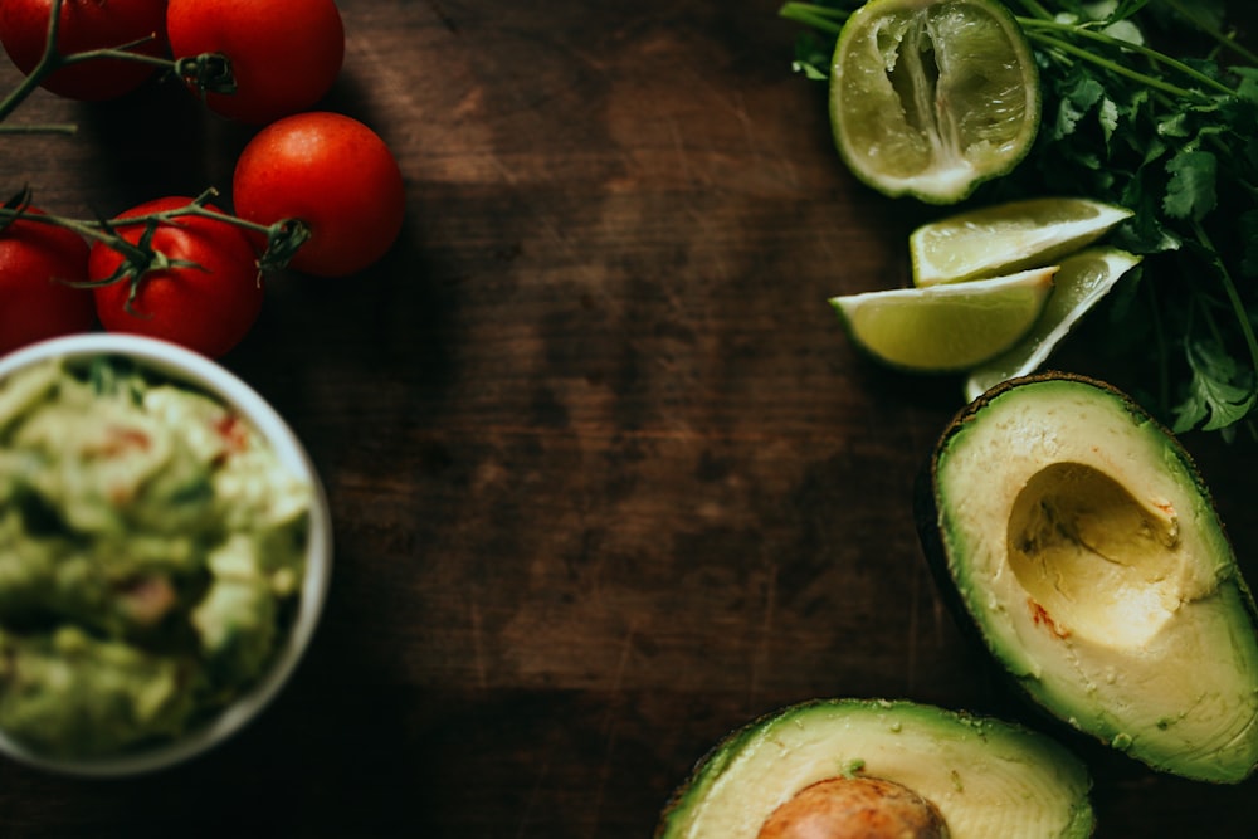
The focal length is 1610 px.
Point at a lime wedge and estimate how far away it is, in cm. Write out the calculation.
Pixel: (946, 321)
Endpoints: (848, 333), (1044, 303)
Apparent size = sqrt((1044 - 848)^2 + (333 - 303)^2) = 198 px
Actual size ≈ 5.0 cm
Distance = focal length * actual size / apparent size = 1610 * 5.0 / 198 = 40.7 cm
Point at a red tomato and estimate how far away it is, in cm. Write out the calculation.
Pixel: (183, 289)
Endpoints: (88, 264), (262, 297)
Apparent size = sqrt((262 - 88)^2 + (297 - 264)^2) = 177 px
Actual size ≈ 4.1 cm
Distance = focal length * actual size / apparent size = 1610 * 4.1 / 177 = 37.3 cm
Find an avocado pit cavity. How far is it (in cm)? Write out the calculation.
Pixel: (1093, 556)
Endpoints: (1028, 481), (1157, 628)
Apparent size = sqrt((1157 - 1028)^2 + (628 - 481)^2) = 196 px
Actual size ≈ 4.8 cm
Distance = focal length * actual size / apparent size = 1610 * 4.8 / 196 = 39.4 cm
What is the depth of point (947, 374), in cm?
41.0
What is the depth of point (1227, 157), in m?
0.394
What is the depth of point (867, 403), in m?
0.415
